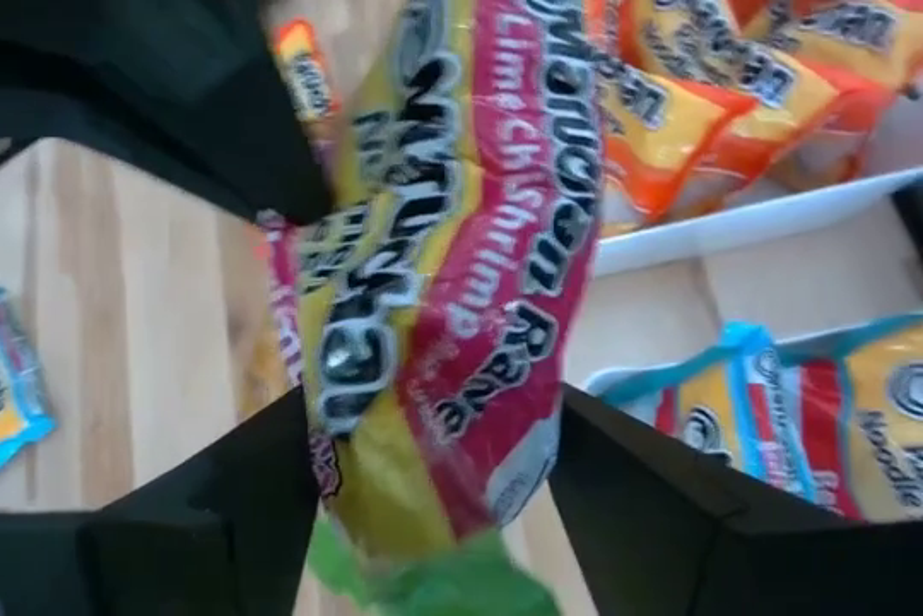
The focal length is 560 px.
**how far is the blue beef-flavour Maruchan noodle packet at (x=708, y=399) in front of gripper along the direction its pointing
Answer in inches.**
Around 3.4in to go.

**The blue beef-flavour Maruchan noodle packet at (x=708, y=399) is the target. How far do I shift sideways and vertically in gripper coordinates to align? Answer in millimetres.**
It's 110mm right and 48mm down in the gripper's frame.

